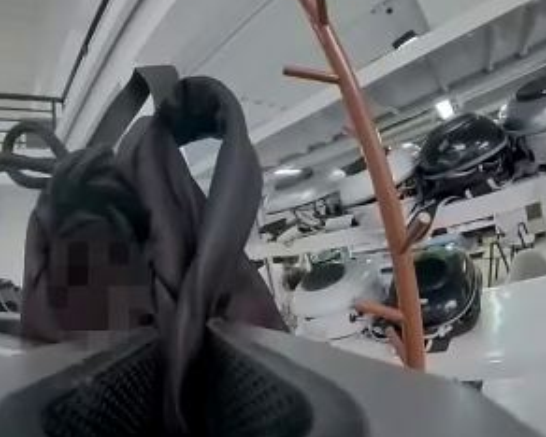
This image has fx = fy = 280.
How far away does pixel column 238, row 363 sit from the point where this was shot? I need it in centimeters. About 9.2 centimeters.
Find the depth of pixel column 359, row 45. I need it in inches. About 98.6 inches.
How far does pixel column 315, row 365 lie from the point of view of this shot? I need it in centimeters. About 8.1 centimeters.
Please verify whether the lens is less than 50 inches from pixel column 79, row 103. No.
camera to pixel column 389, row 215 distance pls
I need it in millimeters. About 467 millimeters.
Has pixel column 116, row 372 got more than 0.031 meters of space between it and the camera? Yes.
